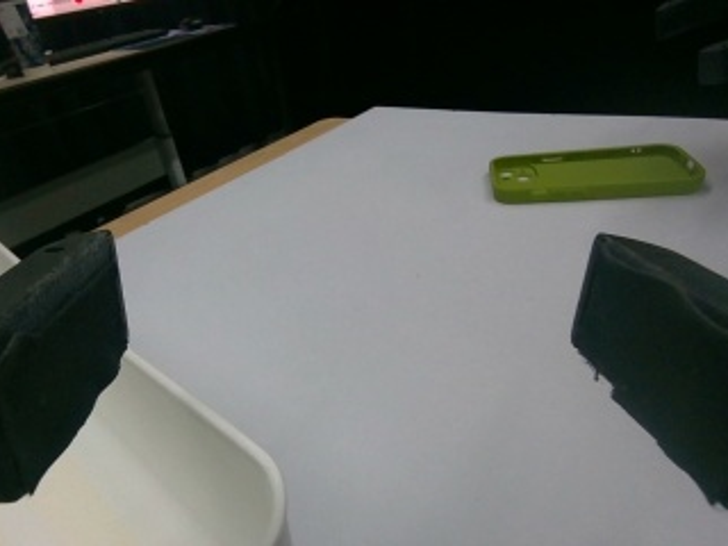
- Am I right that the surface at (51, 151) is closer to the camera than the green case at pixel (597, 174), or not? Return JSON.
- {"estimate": false}
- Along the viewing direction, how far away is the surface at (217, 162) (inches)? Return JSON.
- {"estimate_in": 98.5}
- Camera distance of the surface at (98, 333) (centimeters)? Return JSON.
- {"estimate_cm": 8.0}
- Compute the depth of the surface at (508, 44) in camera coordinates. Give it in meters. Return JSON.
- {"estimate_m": 1.160}
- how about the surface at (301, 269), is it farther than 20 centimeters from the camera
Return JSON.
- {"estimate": true}
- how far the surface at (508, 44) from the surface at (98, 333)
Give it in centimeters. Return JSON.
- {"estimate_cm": 126.0}
